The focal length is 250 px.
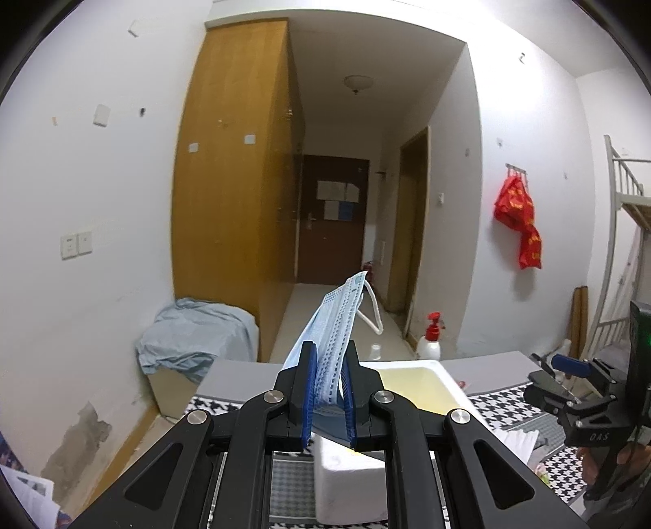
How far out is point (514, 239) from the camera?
1.283 m

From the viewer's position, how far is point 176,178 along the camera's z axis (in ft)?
4.016

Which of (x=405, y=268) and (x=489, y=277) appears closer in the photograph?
(x=489, y=277)

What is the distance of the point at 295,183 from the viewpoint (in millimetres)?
3032

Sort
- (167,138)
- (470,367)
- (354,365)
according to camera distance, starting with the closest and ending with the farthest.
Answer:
(354,365) < (470,367) < (167,138)

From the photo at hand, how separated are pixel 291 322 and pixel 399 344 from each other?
3.678 feet

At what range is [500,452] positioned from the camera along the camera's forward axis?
0.046 meters

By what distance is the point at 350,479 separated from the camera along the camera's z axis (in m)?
0.165

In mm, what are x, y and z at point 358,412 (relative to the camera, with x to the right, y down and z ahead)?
(10, 42, 75)

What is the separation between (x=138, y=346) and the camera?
0.969m

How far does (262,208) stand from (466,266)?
1291 mm

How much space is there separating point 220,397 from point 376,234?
3566mm

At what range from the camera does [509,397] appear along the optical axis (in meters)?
0.436

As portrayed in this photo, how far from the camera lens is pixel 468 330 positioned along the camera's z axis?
1.432 meters

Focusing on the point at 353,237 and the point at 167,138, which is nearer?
the point at 167,138

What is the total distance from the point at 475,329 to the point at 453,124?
1487 mm

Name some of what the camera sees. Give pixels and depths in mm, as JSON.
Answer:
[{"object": "foam box", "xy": [419, 386], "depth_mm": 324}, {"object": "blue face mask", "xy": [337, 322], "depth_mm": 131}]

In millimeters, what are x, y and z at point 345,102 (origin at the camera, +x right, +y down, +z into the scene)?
(224, -2238, 2511)
